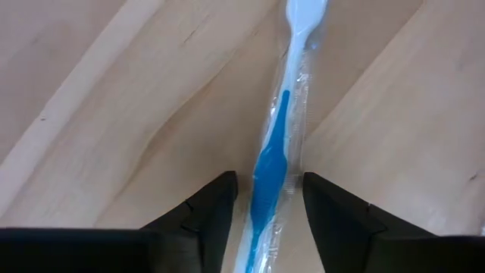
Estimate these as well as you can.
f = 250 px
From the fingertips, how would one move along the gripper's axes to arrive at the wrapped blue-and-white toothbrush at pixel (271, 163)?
Right: 0 millimeters, up: 13 millimeters, back: 9 millimeters

